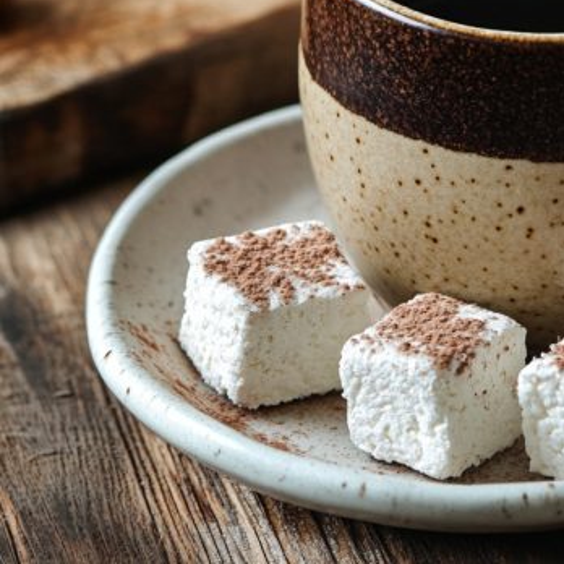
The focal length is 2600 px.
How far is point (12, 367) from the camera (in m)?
0.505
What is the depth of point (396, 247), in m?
0.471
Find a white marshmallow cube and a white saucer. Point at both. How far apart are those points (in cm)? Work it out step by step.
White marshmallow cube: at (271, 313), depth ≈ 46.2 cm
White saucer: at (308, 451), depth ≈ 45.4 cm
Difference across the image ≈ 2.4 cm
Depth difference = 46.2 - 45.4 = 0.8 cm
Distance = √(difference across the image² + depth difference²) = √(2.4² + 0.8²) = 2.5 cm
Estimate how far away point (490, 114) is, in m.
0.446
